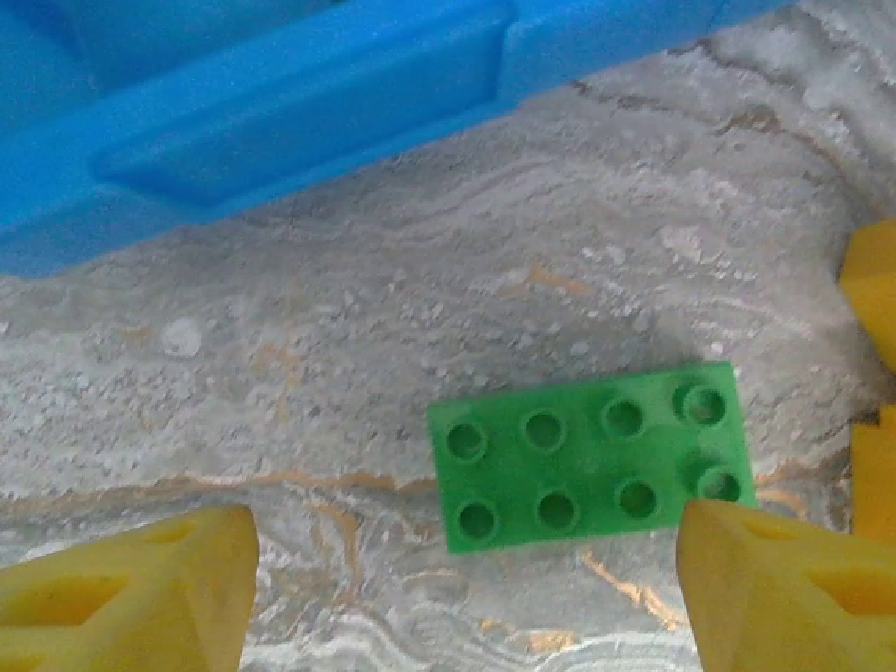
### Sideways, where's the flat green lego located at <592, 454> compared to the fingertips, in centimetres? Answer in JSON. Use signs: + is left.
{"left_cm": -2.6}

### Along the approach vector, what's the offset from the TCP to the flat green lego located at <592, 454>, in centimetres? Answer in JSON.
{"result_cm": 3.1}

